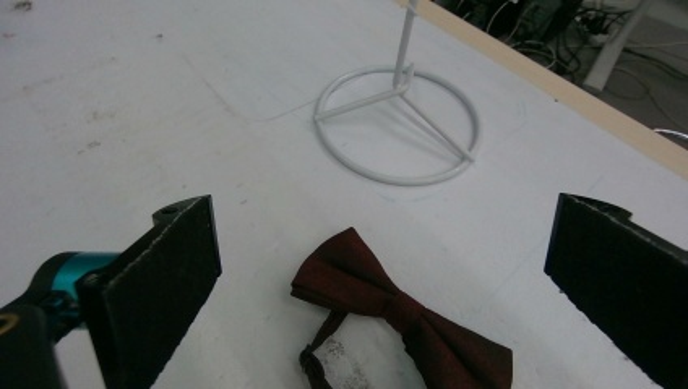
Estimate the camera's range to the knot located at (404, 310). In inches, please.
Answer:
7.2
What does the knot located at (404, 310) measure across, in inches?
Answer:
0.6
